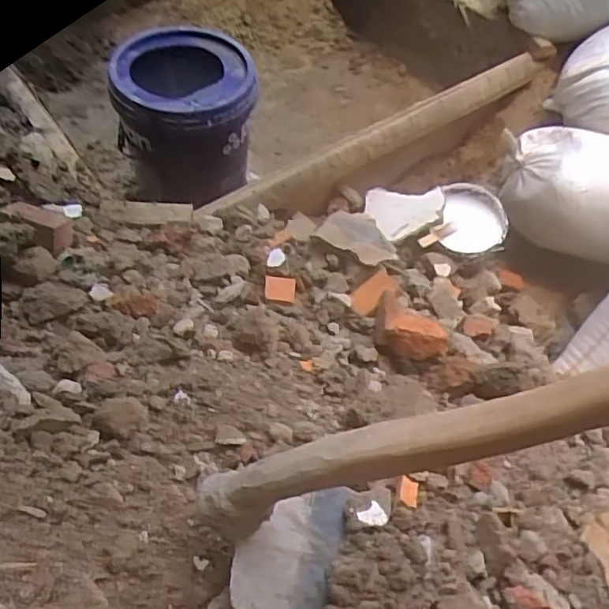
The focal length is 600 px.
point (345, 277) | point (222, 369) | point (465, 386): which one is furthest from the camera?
point (345, 277)

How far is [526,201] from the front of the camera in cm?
125.6

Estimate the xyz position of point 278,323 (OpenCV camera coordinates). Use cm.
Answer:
(-3.9, 2.7, 88.3)

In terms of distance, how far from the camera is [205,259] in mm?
924

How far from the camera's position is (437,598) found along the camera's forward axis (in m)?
0.586

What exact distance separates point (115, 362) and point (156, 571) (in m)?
0.265

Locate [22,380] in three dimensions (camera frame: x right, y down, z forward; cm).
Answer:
(-32.5, 8.8, 68.9)

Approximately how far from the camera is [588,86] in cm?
129.0

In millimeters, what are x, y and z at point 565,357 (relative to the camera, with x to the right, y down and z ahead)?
(500, 102, 1147)

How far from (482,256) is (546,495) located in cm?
61.9

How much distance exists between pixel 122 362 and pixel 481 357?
0.551 m

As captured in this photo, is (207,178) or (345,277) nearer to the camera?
(345,277)

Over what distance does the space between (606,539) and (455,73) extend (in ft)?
4.668

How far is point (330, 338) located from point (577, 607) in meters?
0.456

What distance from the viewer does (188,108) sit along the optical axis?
114.0 cm

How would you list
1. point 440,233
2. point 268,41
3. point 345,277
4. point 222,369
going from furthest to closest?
1. point 268,41
2. point 440,233
3. point 345,277
4. point 222,369

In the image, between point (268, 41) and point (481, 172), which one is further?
point (268, 41)

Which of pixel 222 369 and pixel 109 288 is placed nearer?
pixel 222 369

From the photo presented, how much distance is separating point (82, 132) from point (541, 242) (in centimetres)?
115.4

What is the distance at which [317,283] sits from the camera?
0.973m

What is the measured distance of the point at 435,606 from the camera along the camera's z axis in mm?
581

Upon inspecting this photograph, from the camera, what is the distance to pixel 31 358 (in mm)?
738

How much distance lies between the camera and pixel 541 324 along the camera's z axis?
1.298m
